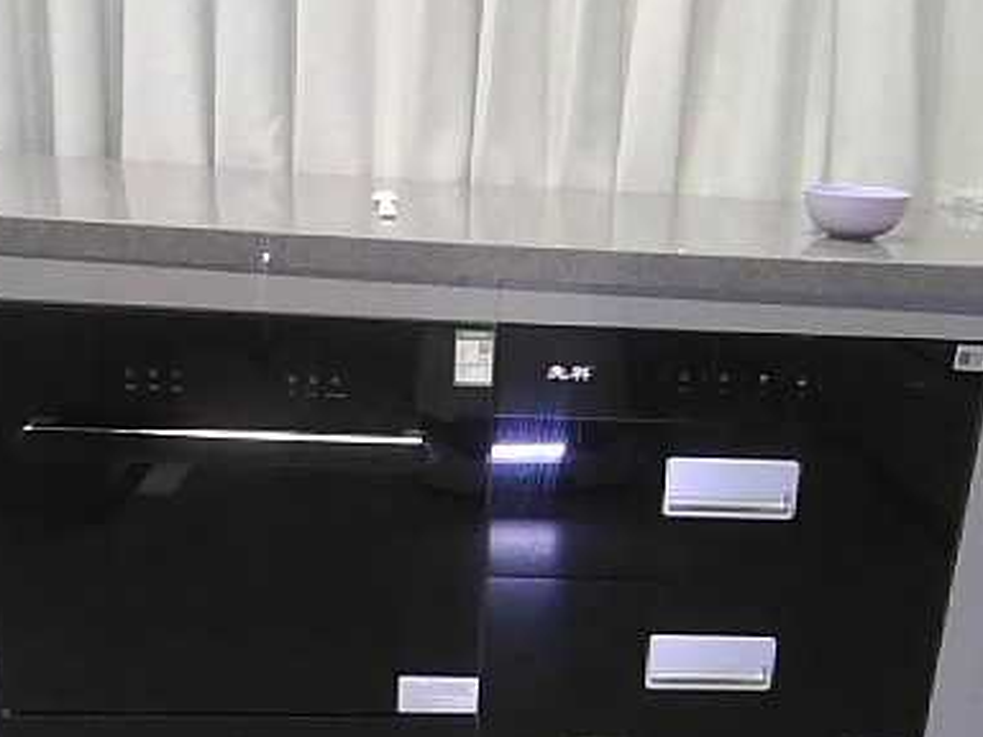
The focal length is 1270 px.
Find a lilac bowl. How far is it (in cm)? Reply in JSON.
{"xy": [858, 208], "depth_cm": 154.6}
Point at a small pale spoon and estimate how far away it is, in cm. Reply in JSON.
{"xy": [385, 200], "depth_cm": 161.3}
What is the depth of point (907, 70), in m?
1.962
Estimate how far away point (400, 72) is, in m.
1.909
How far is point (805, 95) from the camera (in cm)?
199.4
